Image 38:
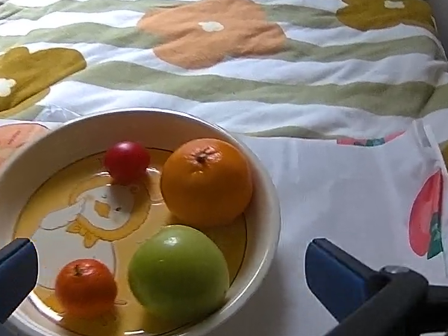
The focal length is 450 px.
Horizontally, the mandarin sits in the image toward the left.
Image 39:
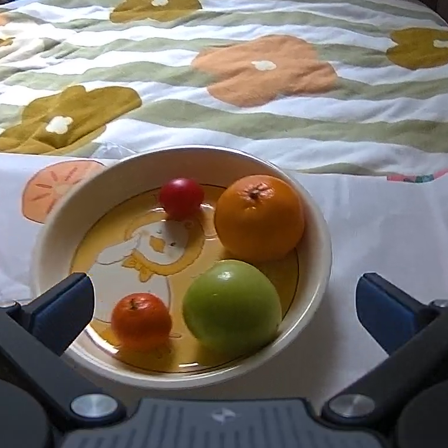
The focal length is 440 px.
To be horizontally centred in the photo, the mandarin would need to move right.
